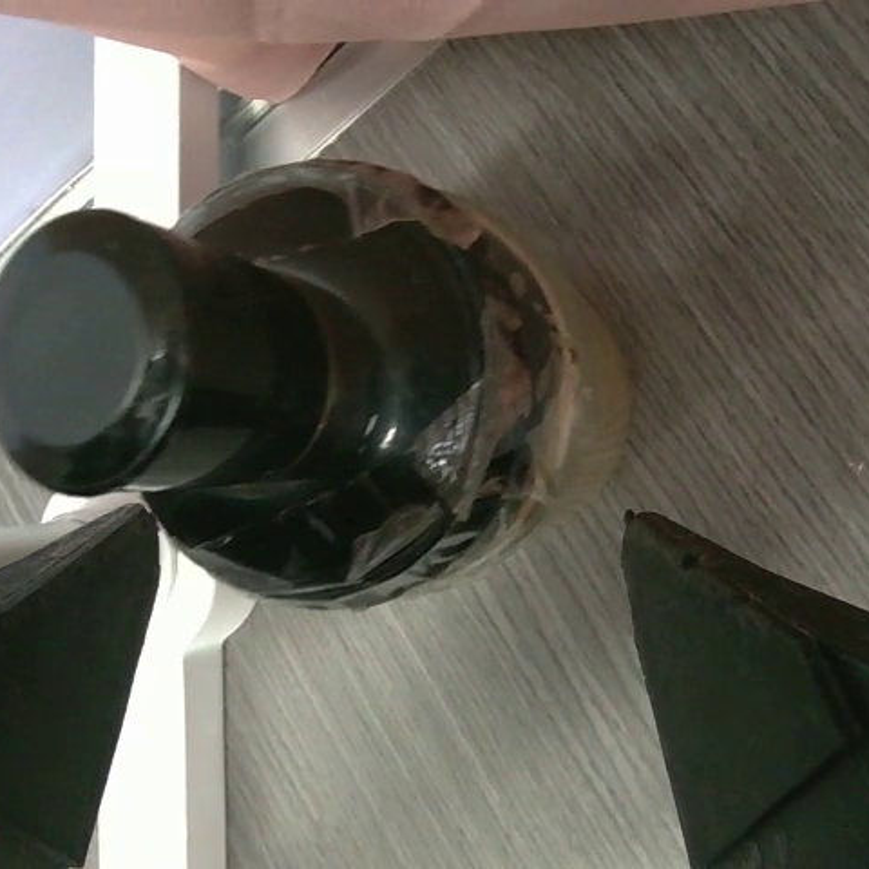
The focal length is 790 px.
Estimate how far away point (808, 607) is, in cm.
9.6
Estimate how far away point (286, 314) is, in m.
0.075
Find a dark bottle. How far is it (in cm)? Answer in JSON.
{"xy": [312, 362], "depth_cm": 7.7}
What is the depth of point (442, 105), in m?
0.204
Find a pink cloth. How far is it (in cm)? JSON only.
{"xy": [254, 44], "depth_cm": 19.5}
